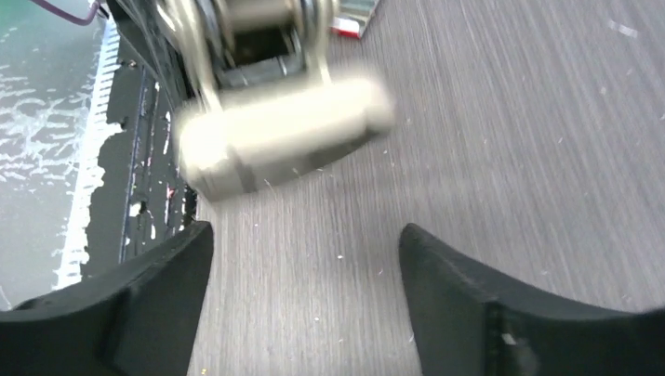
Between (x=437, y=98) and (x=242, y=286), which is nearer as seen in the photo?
(x=242, y=286)

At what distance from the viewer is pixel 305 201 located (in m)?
0.338

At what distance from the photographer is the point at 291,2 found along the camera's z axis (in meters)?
0.086

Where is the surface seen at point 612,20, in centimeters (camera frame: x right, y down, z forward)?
(23.0, -13.8, 33.9)

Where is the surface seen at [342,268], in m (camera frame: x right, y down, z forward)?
(0.008, 0.062, 0.311)

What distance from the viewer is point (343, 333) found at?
0.963 feet

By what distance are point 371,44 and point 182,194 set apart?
0.228 m

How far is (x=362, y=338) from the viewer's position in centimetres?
29.0

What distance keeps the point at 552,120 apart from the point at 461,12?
0.133 meters

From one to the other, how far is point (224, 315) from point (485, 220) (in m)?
0.214

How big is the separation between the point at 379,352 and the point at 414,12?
0.999ft

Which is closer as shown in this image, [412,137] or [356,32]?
[412,137]

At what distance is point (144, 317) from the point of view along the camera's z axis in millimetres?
88

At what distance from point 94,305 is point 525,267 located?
0.279m

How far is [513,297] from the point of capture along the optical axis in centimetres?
8.1

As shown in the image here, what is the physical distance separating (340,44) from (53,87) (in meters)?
0.346

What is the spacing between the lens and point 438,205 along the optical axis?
31.3 cm

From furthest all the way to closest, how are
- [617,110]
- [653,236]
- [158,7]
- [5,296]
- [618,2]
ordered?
[5,296]
[618,2]
[617,110]
[653,236]
[158,7]

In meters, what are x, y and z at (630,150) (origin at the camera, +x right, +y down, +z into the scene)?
(0.214, -0.027, 0.298)

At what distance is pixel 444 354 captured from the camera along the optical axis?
10.3 centimetres

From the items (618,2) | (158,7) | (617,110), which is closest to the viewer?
(158,7)

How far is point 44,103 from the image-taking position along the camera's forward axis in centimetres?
45.0

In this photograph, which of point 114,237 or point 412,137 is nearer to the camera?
point 412,137
